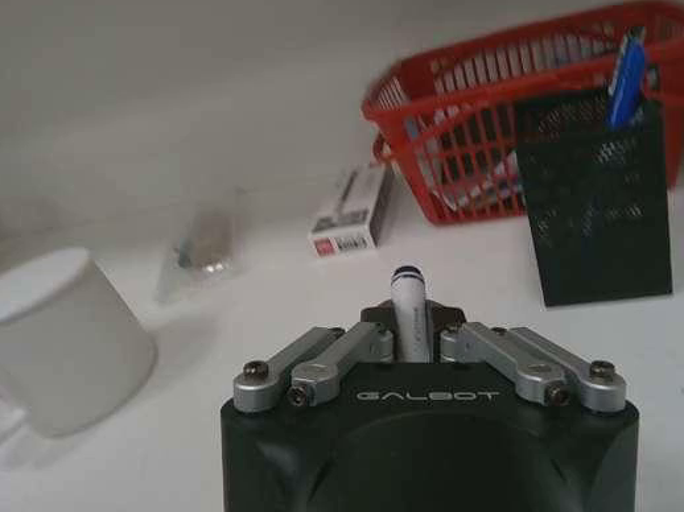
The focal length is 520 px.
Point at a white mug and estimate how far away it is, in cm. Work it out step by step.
Position in the image: (66, 350)
Edge pixels: (46, 255), (66, 433)
Size in pixels = sqrt((66 - 46)^2 + (433 - 255)^2) = 179 px
Real size: about 12.2 cm
Depth = focal length * real size / size in pixels = 520 * 12.2 / 179 = 35.4 cm
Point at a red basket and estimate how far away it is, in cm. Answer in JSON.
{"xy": [441, 106], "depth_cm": 36.2}
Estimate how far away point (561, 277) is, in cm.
30.2
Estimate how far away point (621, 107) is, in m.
0.291
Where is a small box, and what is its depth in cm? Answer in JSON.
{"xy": [347, 222], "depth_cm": 44.6}
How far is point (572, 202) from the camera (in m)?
0.278
